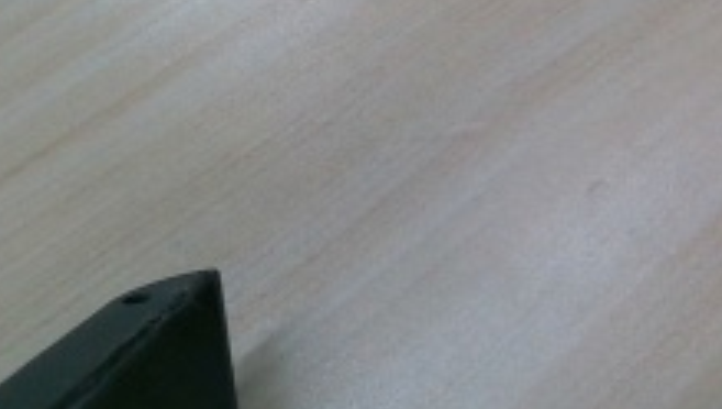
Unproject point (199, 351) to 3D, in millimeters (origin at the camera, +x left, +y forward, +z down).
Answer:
(17, 83, 16)

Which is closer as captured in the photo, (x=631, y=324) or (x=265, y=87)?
(x=631, y=324)

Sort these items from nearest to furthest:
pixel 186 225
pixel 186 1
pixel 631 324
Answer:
pixel 631 324 < pixel 186 225 < pixel 186 1

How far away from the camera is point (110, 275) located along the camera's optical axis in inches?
4.86

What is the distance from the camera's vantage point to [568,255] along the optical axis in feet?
0.37

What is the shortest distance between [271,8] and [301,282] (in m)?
0.06

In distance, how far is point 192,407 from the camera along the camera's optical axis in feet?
0.27

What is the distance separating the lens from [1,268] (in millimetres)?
127

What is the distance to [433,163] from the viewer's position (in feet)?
0.41

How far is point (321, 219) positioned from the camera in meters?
0.12

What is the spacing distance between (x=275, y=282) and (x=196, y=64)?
0.05 meters

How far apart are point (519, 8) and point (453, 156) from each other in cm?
3.7

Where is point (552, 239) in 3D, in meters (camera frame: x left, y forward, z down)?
(-0.031, 0.115, 0.006)

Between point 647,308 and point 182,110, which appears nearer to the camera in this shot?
point 647,308

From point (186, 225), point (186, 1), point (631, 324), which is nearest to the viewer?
point (631, 324)

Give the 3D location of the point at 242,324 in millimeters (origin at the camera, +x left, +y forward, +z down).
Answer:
(18, 116, 19)

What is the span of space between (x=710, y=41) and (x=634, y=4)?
16mm

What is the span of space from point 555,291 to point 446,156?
0.03 meters

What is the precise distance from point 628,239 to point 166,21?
9.7 centimetres

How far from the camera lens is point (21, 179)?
0.444 feet

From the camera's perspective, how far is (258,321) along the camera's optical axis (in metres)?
0.12

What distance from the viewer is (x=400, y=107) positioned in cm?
13.2
